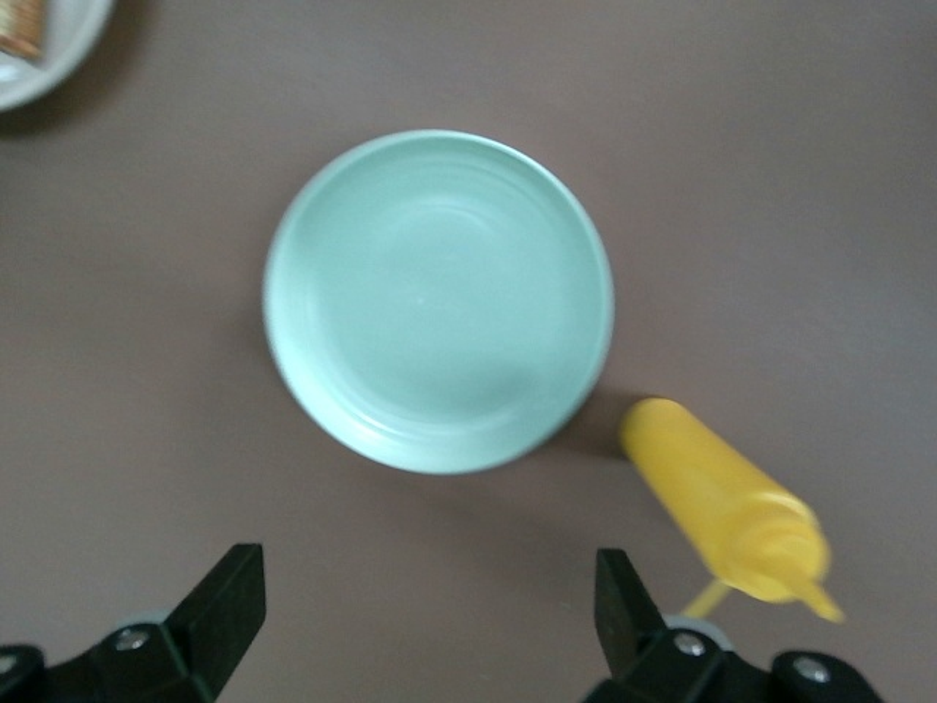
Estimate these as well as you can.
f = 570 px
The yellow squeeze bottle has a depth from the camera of 0.223 m.
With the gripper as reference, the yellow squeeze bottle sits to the right.
